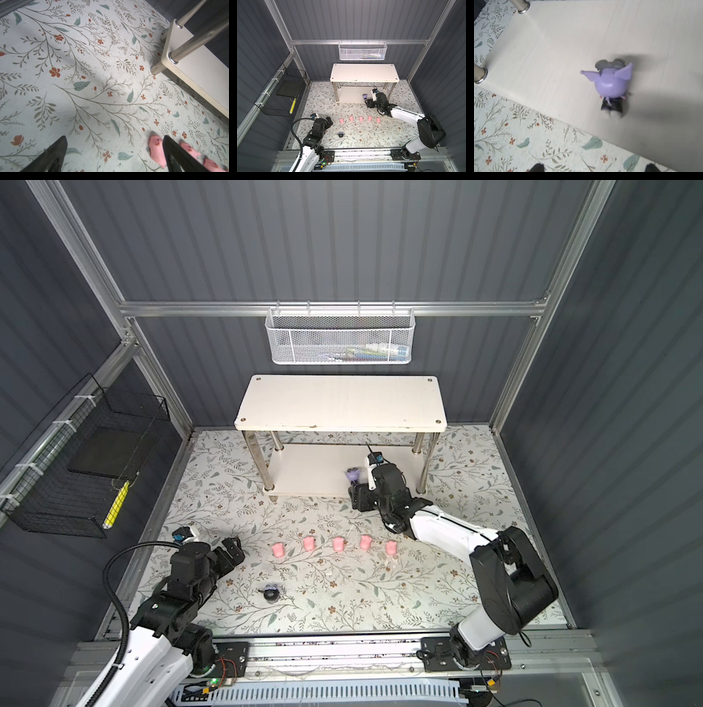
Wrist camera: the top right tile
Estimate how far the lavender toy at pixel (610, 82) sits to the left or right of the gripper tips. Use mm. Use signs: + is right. 17
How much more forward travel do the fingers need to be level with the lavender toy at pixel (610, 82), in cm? 7.0
